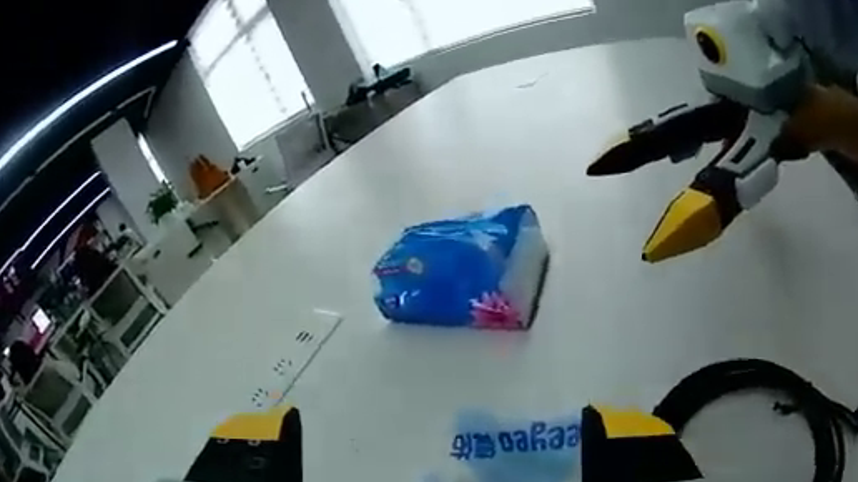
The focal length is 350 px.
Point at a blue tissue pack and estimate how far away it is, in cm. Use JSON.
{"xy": [464, 270], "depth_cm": 25.4}
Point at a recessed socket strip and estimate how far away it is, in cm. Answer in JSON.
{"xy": [293, 343], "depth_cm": 35.8}
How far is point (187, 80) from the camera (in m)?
3.034
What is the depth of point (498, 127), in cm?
69.0
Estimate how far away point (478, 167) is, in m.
0.553
